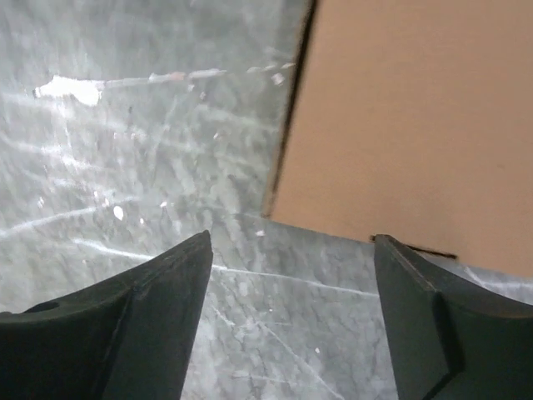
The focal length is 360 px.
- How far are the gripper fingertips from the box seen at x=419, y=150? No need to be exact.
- About 11 cm.
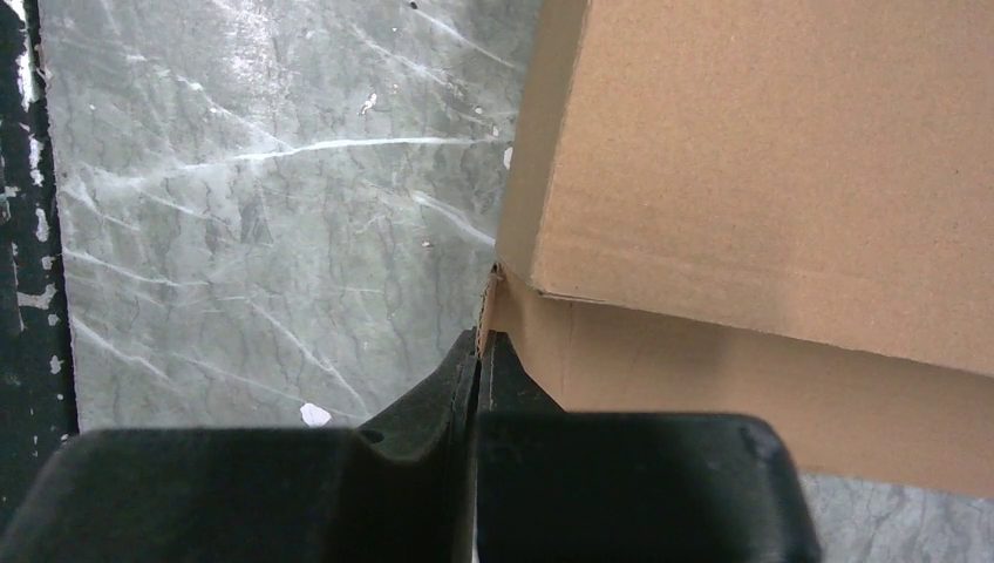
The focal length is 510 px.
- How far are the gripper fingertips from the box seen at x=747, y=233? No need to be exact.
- About 8 cm.
